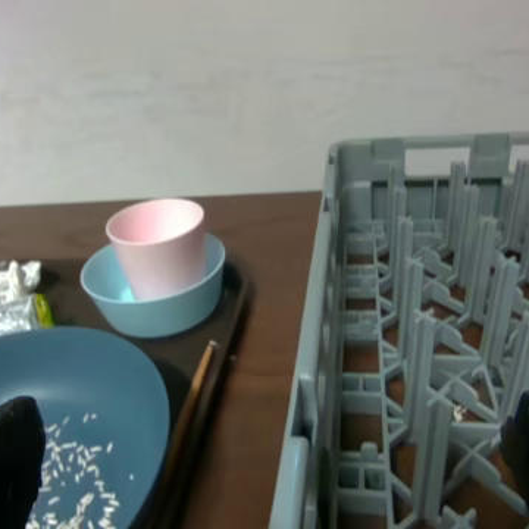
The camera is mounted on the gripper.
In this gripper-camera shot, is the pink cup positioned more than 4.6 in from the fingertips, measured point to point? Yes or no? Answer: yes
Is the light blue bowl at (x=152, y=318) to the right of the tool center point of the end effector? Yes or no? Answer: no
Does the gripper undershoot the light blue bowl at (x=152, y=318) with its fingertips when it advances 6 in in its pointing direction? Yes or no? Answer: yes
